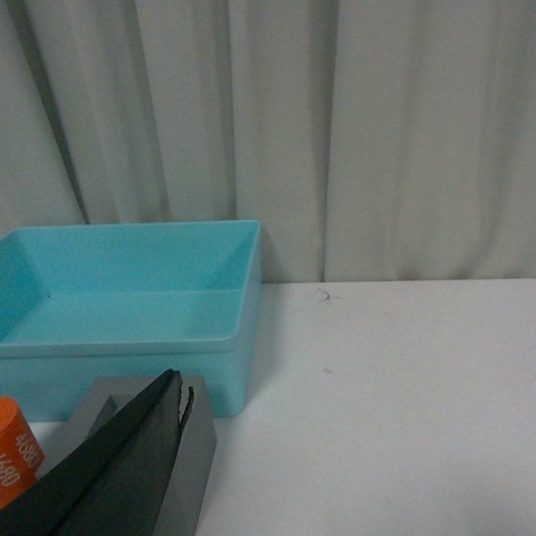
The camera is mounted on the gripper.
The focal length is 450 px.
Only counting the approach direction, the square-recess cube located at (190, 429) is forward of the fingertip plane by 14.7 cm.
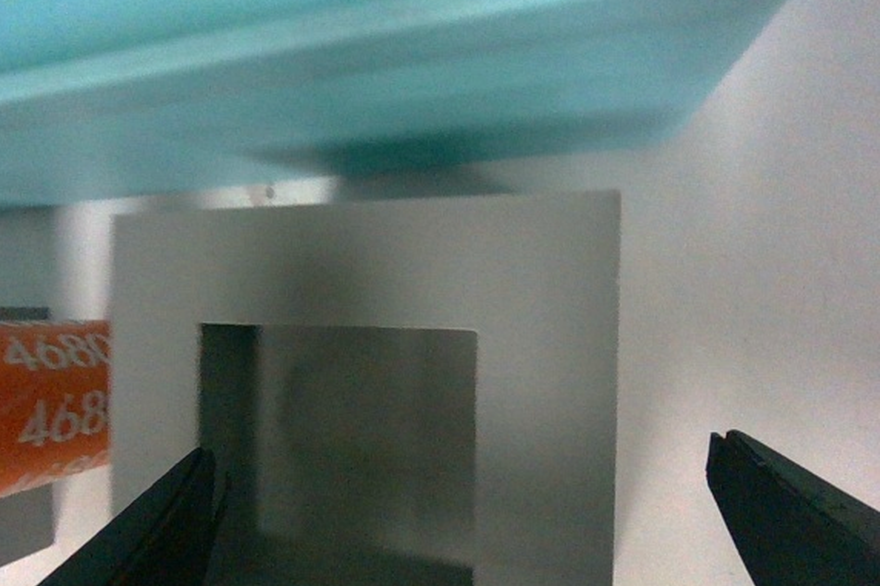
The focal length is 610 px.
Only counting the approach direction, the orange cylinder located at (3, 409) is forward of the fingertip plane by 3.5 cm.
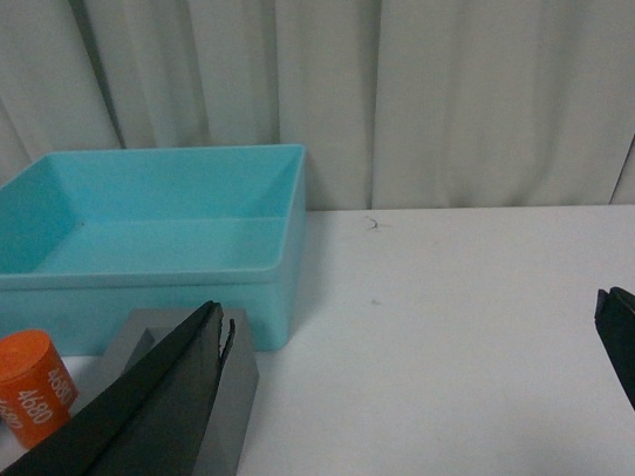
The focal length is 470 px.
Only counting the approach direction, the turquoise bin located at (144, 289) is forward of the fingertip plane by 20.8 cm.
